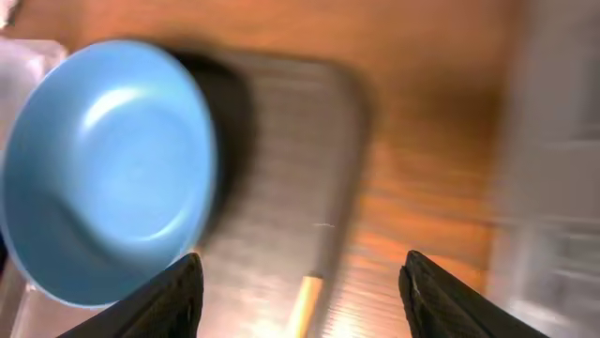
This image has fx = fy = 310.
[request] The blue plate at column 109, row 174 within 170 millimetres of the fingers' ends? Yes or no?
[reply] No
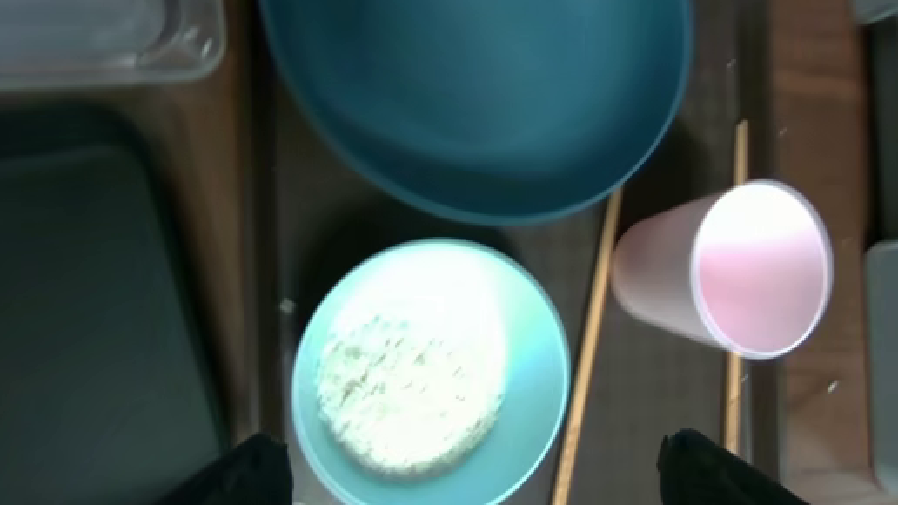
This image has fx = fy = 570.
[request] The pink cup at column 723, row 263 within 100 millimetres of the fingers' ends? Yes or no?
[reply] No
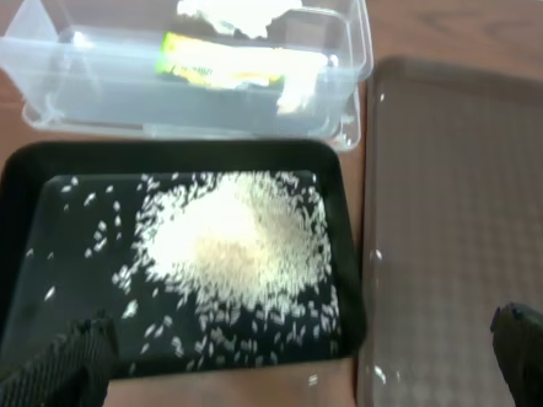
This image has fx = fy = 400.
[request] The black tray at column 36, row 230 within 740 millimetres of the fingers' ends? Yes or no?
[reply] Yes
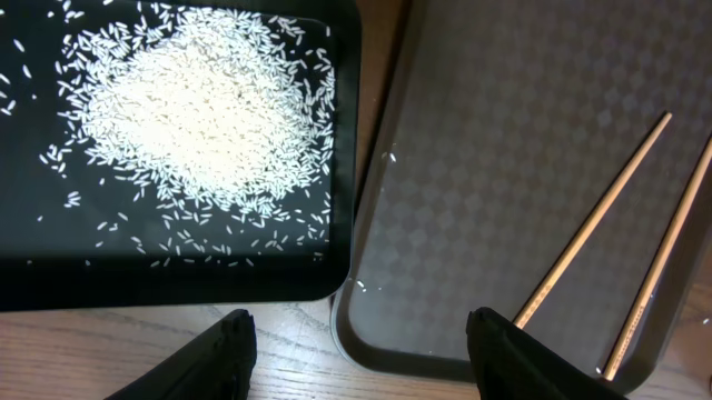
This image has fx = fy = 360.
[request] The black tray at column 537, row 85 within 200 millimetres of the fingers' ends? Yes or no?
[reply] No
